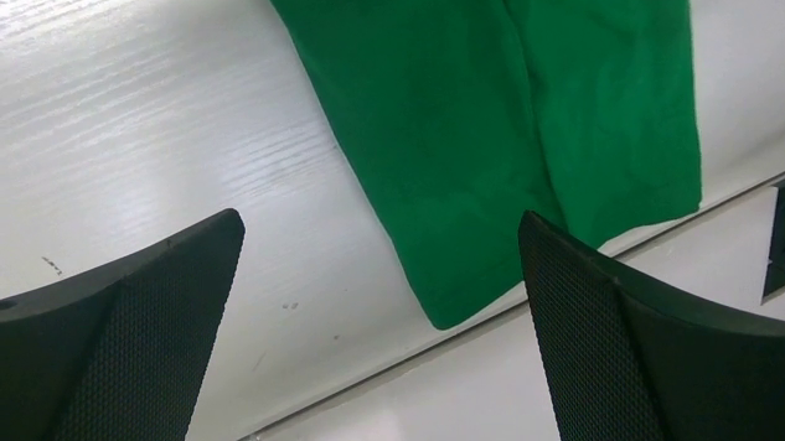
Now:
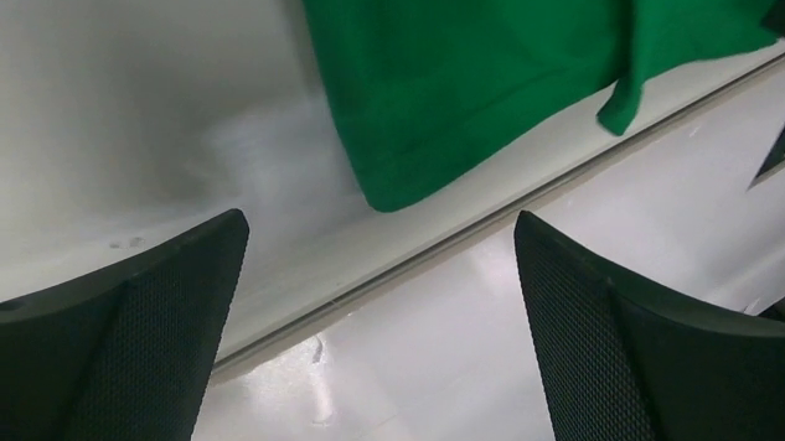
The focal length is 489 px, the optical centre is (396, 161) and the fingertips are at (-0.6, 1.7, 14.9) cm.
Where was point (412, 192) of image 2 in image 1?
[462, 309]
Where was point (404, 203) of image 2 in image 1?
[458, 321]
